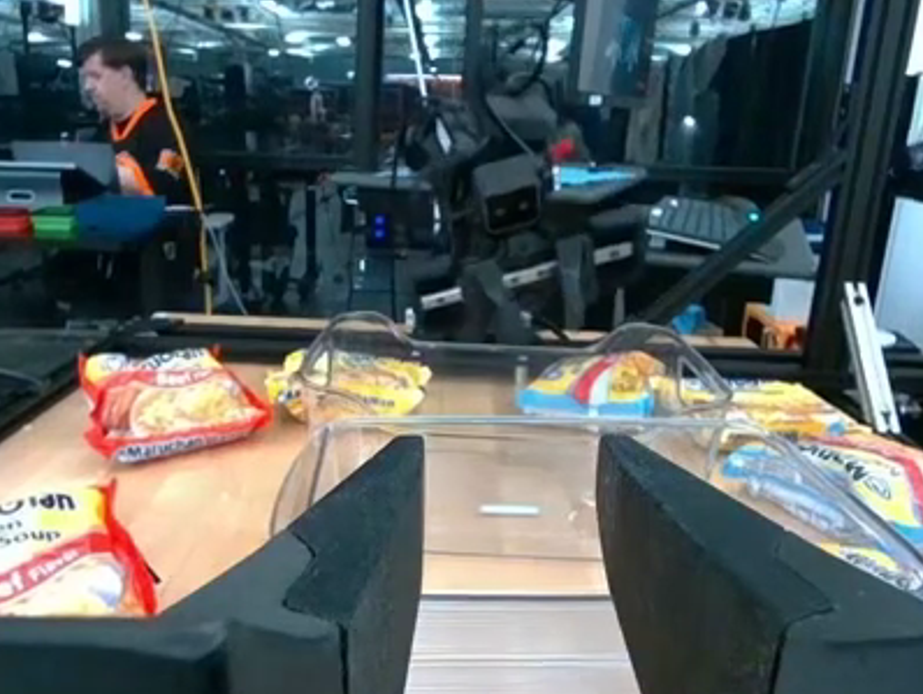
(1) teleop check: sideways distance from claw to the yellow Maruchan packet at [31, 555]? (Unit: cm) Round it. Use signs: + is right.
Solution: -21
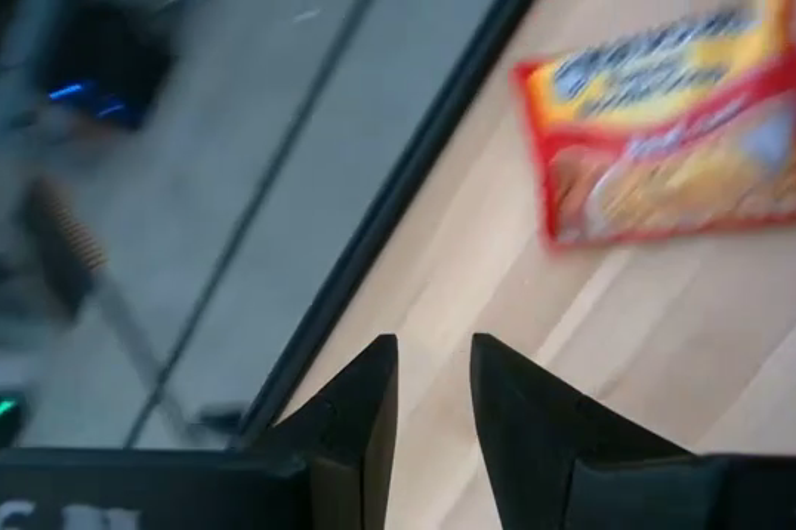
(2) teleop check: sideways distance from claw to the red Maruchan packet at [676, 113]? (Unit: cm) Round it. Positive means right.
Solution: 14
